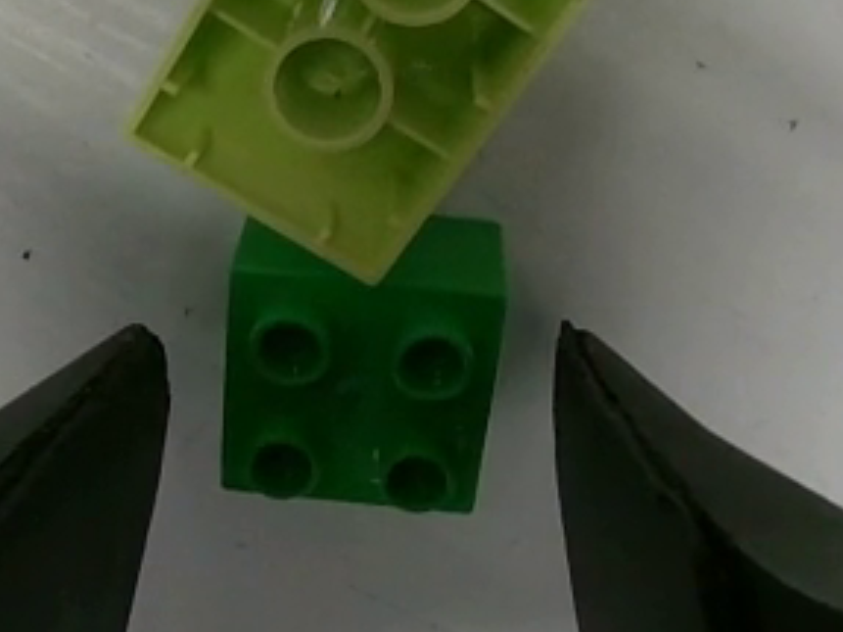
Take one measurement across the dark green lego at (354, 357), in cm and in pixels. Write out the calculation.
True size ~ 3.1 cm
Endpoints: (227, 348), (496, 368)
Size in the image = sqrt((496 - 227)**2 + (368 - 348)**2) = 270 px
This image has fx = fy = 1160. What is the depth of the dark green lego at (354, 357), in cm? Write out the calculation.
Distance from the camera = focal length * true size / size in the image = 1160 * 3.1 / 270 = 13.3 cm
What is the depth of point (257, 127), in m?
0.120
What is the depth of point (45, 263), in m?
0.151
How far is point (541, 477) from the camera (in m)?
0.163
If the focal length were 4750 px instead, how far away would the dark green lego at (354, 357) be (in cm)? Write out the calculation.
Distance from the camera = focal length * true size / size in the image = 4750 * 3.1 / 270 = 54.5 cm
